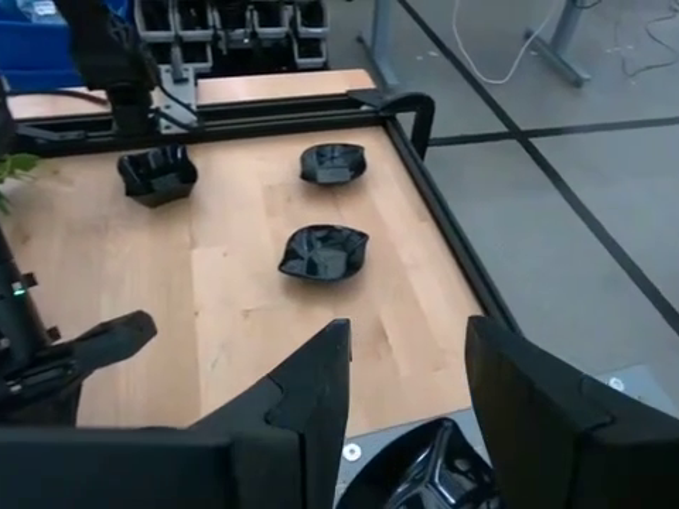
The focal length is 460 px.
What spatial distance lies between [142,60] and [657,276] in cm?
182.7

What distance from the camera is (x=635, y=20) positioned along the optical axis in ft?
10.932

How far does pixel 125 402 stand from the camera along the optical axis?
16.37 inches

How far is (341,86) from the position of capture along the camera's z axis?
79.9cm

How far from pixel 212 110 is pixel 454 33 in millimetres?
2849

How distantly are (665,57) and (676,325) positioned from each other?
234.5cm

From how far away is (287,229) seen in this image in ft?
1.863

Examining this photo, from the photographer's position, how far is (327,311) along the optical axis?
490 millimetres

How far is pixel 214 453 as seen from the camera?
3.5 centimetres

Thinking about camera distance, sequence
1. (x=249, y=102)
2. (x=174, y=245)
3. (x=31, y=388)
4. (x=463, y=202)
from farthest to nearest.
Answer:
(x=463, y=202) → (x=249, y=102) → (x=174, y=245) → (x=31, y=388)

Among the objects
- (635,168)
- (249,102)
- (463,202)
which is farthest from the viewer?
(635,168)

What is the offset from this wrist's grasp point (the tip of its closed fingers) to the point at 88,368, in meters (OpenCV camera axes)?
(-0.173, 0.052, 0.184)

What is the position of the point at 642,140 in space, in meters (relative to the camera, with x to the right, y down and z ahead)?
(1.566, -0.588, 2.278)

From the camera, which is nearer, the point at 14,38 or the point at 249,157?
the point at 249,157

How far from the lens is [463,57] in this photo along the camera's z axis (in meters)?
2.818

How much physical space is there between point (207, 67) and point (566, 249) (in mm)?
1763

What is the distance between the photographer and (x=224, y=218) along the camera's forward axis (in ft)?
1.888

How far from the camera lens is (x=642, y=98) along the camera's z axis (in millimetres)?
2567

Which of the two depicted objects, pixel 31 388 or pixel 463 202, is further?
pixel 463 202

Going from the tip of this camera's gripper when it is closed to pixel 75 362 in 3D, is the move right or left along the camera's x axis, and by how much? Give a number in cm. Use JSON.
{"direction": "left", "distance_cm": 17.9}

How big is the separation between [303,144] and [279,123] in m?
0.050

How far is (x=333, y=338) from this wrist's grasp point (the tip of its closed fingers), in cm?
2.4

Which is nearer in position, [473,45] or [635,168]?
[635,168]

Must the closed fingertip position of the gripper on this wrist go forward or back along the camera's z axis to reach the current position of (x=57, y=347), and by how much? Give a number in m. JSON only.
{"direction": "forward", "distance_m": 0.185}

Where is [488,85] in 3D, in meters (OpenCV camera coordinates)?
(0.855, -0.968, 2.580)

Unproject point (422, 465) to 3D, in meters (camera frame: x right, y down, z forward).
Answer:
(0.040, 0.102, 0.218)

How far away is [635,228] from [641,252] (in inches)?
5.57
